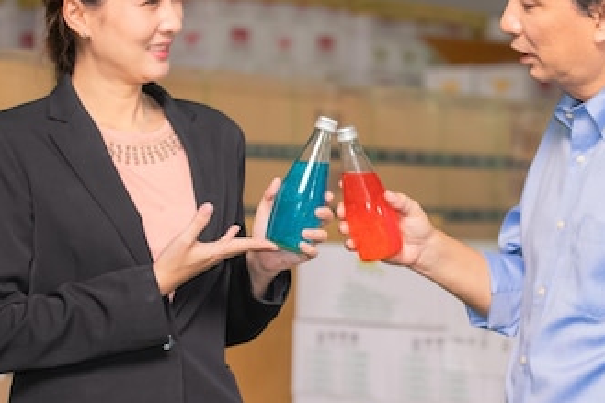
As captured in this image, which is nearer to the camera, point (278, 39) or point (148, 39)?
point (148, 39)

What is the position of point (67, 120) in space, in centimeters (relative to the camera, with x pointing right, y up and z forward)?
(-34, 12, 225)

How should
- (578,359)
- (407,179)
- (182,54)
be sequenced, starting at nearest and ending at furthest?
1. (578,359)
2. (407,179)
3. (182,54)

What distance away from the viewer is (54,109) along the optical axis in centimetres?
227

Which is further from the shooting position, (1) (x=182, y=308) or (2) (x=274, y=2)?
(2) (x=274, y=2)

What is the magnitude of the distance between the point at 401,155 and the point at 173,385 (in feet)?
11.1

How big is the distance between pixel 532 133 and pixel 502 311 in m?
3.92

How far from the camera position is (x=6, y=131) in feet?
7.24

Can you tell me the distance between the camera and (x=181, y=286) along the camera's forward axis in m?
2.27

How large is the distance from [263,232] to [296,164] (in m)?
0.12

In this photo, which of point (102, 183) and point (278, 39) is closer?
point (102, 183)

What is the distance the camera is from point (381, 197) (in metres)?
2.45

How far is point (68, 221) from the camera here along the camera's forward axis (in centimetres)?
219

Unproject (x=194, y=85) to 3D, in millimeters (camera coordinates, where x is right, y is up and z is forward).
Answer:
(-318, 340, 4510)

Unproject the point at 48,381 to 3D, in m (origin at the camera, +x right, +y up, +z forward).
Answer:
(-0.36, -0.25, 2.19)

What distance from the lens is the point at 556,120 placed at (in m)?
2.31

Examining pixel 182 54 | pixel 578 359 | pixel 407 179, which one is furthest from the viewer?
pixel 182 54

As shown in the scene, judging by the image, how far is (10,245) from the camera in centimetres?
215

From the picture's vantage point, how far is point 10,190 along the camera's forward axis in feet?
7.10

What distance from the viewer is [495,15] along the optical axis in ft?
31.4

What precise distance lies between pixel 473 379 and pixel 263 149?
3.82 feet

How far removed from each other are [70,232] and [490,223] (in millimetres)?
4017

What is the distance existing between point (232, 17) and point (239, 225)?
16.7ft
